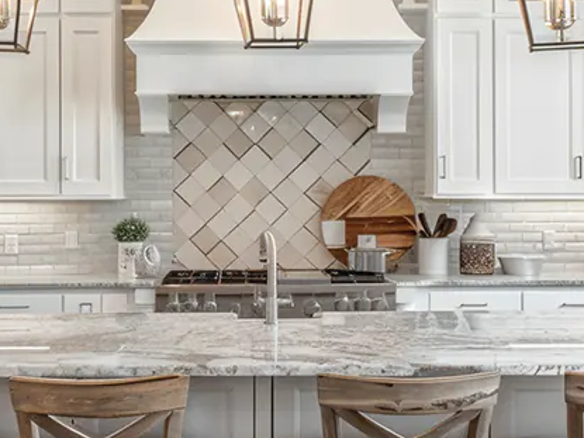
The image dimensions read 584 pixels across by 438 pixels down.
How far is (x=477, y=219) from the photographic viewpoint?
5255 millimetres

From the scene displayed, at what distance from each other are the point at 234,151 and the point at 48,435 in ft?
9.74

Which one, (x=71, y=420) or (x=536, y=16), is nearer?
(x=71, y=420)

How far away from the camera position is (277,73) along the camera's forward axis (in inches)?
177

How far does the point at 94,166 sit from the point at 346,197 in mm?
1505

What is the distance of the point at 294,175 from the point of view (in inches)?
204

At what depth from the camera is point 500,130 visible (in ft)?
15.9

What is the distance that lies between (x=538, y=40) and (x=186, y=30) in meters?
1.95

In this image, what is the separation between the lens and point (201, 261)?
514cm

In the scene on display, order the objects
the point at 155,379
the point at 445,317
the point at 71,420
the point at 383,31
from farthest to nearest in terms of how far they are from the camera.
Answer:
1. the point at 383,31
2. the point at 445,317
3. the point at 71,420
4. the point at 155,379

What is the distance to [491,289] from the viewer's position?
457 centimetres

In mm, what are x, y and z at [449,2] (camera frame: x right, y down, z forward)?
(890, -1226, 4837)

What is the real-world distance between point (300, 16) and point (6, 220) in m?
2.71

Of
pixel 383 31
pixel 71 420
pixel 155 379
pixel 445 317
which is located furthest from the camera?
pixel 383 31

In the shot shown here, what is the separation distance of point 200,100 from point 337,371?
3.22 m

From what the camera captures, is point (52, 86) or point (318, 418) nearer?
point (318, 418)

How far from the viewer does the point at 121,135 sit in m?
4.90

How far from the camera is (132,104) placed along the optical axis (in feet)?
16.7

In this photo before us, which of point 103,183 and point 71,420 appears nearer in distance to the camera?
point 71,420

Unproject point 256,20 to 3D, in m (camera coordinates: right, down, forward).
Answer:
(-0.16, -0.91, 3.90)

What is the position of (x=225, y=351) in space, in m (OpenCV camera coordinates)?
(-0.19, 0.37, 2.37)

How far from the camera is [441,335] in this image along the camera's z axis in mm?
2637

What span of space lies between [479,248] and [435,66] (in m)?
1.08
